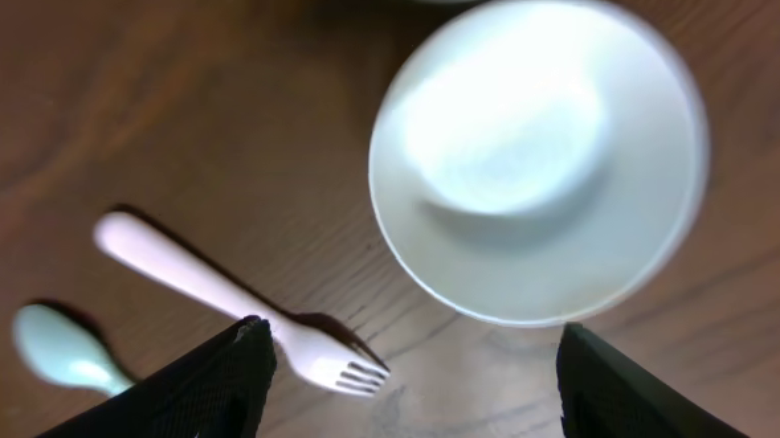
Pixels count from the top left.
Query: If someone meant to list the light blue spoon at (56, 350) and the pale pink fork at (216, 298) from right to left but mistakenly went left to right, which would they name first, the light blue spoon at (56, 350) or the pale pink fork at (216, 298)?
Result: The light blue spoon.
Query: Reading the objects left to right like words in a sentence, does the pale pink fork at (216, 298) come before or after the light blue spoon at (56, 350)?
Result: After.
